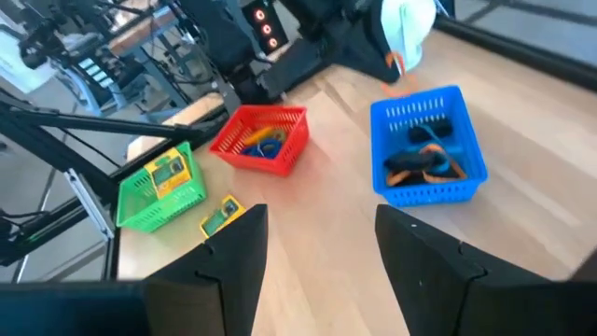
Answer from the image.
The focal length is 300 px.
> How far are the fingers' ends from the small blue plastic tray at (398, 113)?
355 mm in a straight line.
